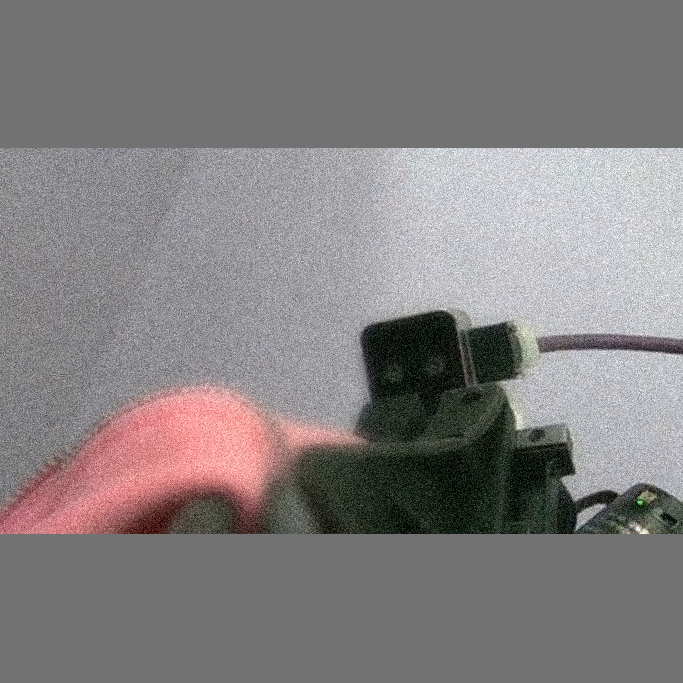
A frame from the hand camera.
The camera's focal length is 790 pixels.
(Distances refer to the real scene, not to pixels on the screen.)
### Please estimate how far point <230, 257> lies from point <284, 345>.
132 millimeters.

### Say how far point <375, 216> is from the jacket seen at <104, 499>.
751 millimeters.

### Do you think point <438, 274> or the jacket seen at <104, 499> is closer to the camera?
The jacket seen at <104, 499>.

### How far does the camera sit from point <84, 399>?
960 millimeters.

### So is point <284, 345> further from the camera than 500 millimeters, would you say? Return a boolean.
True

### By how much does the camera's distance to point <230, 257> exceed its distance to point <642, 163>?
146 millimeters.

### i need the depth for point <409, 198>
854 millimeters.

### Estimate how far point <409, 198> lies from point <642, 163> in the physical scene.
228 millimeters.

